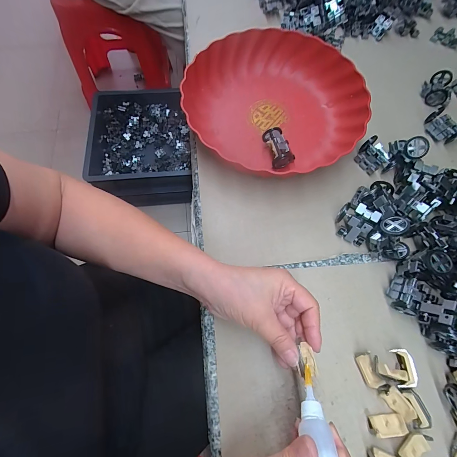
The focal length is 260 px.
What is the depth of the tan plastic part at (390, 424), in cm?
25.5
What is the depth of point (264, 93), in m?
0.352
